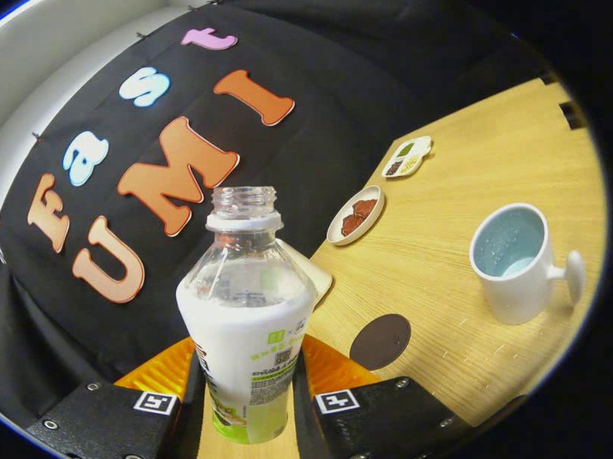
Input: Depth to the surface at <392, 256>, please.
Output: Approx. 42.9 cm.
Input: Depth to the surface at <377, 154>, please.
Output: Approx. 86.6 cm.
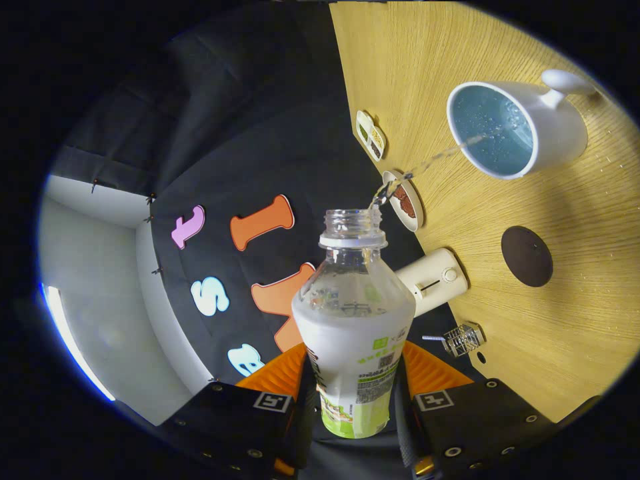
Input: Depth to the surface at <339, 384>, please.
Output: Approx. 9.2 cm.
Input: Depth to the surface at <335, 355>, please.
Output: Approx. 8.5 cm.
